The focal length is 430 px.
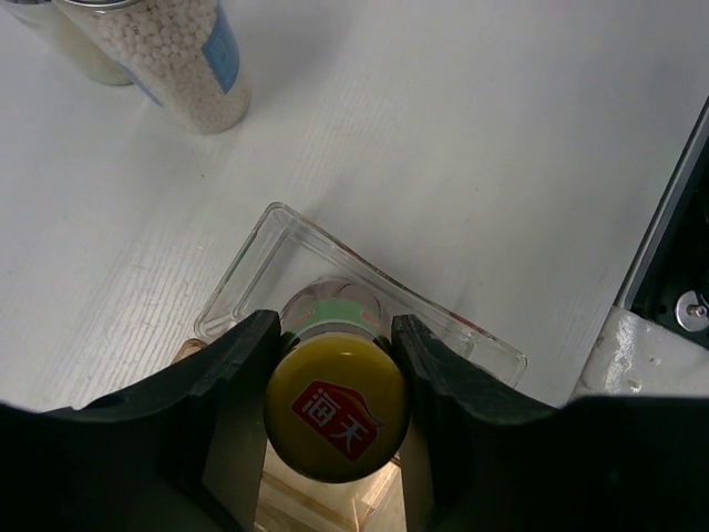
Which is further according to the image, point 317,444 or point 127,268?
point 127,268

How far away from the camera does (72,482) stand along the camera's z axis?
0.046 meters

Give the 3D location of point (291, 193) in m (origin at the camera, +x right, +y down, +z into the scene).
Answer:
(-0.038, -0.052, 0.282)

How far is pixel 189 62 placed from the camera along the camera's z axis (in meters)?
0.194

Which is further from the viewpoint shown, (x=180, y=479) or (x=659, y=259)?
(x=659, y=259)

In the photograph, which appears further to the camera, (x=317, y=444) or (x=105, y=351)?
(x=105, y=351)

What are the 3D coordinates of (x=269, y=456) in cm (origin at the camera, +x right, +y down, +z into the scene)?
(-5.2, 11.9, 28.0)

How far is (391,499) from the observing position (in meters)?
0.286

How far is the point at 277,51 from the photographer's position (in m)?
0.282

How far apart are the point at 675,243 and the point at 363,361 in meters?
0.294

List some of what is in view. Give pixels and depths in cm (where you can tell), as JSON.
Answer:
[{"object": "clear bin", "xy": [246, 267]}, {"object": "beaded bottle", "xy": [178, 57], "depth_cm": 18.7}]

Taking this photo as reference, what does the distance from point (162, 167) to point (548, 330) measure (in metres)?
0.278

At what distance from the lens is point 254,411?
0.111m

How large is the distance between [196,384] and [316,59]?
258mm

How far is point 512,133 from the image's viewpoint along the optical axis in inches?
11.51

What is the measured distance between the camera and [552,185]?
294mm

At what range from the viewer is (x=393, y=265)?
0.287m

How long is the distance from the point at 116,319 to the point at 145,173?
0.313ft
